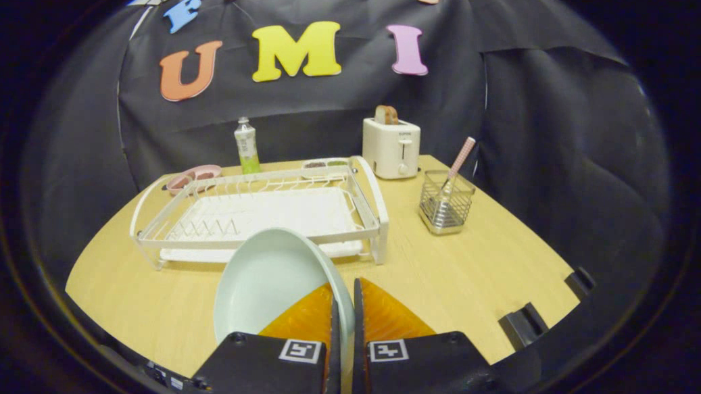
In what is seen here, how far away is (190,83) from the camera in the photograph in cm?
57.3

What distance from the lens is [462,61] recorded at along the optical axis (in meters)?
0.712

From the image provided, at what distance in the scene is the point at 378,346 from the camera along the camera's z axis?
6.4cm

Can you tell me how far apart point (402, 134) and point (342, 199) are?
25.0 cm

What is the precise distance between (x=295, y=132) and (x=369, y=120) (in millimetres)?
316

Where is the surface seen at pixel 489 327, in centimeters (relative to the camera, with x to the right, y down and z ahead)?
(17.8, 19.2, 18.2)

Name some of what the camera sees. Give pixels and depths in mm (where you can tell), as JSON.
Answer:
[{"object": "spoon", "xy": [460, 157], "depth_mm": 339}, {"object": "pink dish", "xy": [193, 175], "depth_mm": 619}, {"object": "white toaster", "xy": [392, 146], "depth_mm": 552}, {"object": "small divided dish", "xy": [325, 165]}, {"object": "white dish rack", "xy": [263, 211], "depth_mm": 428}, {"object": "green bottle", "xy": [247, 146], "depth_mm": 554}]

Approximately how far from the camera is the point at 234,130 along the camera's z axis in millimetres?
739

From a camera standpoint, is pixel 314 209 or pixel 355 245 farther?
pixel 314 209

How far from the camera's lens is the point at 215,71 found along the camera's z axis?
590 millimetres

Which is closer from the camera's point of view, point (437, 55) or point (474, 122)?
point (437, 55)

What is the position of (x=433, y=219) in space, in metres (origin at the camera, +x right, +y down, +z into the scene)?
(0.152, 0.047, 0.377)

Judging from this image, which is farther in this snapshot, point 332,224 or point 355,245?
point 332,224

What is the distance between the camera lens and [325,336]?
0.260 ft

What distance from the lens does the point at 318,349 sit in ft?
0.201

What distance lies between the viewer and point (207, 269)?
0.277 meters

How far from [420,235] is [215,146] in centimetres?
83.5

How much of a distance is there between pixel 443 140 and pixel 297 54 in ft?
2.522
